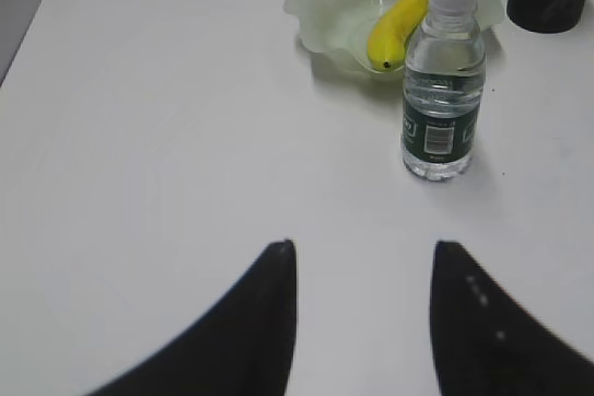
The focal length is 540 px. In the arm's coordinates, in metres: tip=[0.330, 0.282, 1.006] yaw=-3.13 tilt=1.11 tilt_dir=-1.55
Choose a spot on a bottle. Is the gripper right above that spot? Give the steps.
Bottle: at (445, 56)
Going straight down, the gripper lands: below the image
Error right in the image ≈ 0.055 m
Error up in the image ≈ 0.215 m
Image right, in the arm's axes = (cos(yaw), sin(yaw)) = (cos(-3.13), sin(-3.13)) = (-1.000, -0.012)
Image up, in the arm's axes = (-sin(yaw), cos(yaw)) = (0.012, -1.000)
Move = error right × image right + error up × image up = 0.055 × (-1.000, -0.012) + 0.215 × (0.012, -1.000) = (-0.052, -0.216) m
Target = tip + move = (0.330, 0.282) + (-0.052, -0.216) = (0.278, 0.066) m
Length of the move = √((-0.052)² + (-0.216)²) = 0.222 m
Lined up (within 0.02 m)? 0.222 ≥ 0.02, so no
